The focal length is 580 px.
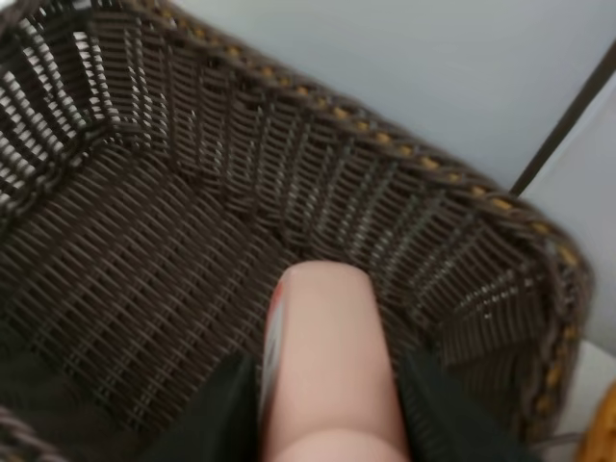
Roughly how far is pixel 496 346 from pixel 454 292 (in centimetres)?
3.6

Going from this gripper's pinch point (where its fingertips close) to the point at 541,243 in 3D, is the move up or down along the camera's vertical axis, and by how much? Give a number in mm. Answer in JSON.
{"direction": "up", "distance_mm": 27}

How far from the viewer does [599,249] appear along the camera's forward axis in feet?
0.840

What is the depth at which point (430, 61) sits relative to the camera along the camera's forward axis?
0.245 metres

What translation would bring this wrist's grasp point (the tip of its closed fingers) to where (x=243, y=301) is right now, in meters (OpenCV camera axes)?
(-0.038, 0.005, 0.187)

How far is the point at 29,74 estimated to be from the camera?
0.929ft

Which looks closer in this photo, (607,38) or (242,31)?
(607,38)

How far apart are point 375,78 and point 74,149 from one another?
17.4 centimetres

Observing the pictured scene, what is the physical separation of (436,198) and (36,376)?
200 millimetres

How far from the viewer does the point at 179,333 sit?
29.4cm

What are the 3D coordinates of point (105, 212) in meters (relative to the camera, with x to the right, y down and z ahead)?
(-0.111, -0.013, 0.322)

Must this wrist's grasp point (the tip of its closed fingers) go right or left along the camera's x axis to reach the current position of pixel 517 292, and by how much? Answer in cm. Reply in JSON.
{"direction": "right", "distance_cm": 8.3}

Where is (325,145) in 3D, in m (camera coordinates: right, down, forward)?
(0.009, -0.040, 0.263)

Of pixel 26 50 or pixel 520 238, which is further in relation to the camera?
pixel 26 50

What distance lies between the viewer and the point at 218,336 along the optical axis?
0.297 meters

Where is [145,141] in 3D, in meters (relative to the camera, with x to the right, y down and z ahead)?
(-0.092, -0.054, 0.335)

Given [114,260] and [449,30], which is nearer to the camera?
[449,30]

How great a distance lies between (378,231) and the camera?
0.281 m

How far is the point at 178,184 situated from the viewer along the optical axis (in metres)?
0.336

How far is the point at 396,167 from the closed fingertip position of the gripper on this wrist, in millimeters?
145

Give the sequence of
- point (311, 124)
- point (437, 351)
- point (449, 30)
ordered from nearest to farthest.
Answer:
point (449, 30) → point (311, 124) → point (437, 351)

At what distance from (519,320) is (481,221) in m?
0.043

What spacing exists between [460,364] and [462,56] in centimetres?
13.6

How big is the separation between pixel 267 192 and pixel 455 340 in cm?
12.1

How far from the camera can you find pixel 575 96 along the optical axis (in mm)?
221

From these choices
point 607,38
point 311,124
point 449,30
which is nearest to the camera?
point 607,38

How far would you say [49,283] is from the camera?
300 mm
